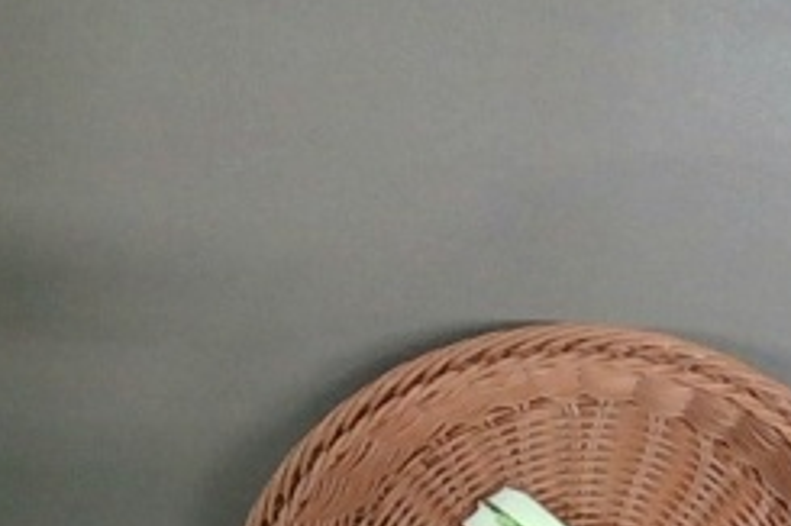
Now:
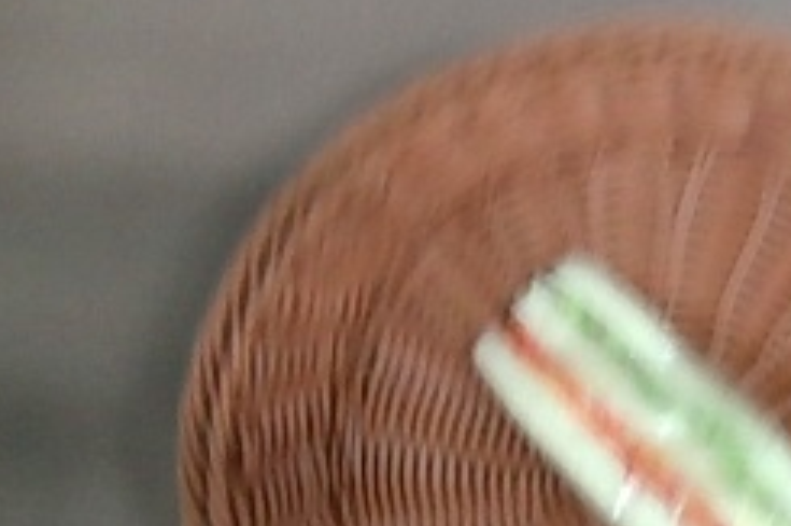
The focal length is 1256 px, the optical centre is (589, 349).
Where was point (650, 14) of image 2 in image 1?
[560, 301]
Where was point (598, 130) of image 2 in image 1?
[524, 394]
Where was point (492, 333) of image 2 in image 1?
out of view
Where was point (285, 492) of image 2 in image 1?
out of view
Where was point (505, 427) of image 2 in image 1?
out of view
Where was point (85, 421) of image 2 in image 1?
out of view
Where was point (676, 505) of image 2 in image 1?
out of view
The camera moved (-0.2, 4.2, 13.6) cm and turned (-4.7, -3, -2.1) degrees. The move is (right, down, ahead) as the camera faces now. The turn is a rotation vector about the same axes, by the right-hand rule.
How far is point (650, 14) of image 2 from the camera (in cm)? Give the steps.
Match in image 1: (560, 301)
Lens distortion: small
With the camera's turn undone = (560, 301) rotated by (4.7, 3, 2.1) degrees = (630, 197)
Parallax in y = 197 - 14 = 183 px
Pixels from centre = 197 - 349 = -152 px
Depth = (focal length × move down - pixels from centre × move ahead) / parallax = (1256 × 4.2 - (-152) × 13.6) / 183 = (5275.2 - (-2067.2)) / 183 = 7342.4 / 183 = 40.1 cm
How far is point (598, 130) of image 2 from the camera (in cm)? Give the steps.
Match in image 1: (524, 394)
Lens distortion: small
With the camera's turn undone = (524, 394) rotated by (4.7, 3, 2.1) degrees = (590, 290)
Parallax in y = 290 - 130 = 160 px
Pixels from centre = 290 - 349 = -59 px
Depth = (focal length × move down - pixels from centre × move ahead) / parallax = (1256 × 4.2 - (-59) × 13.6) / 160 = (5275.2 - (-802.4)) / 160 = 6077.6 / 160 = 38.0 cm
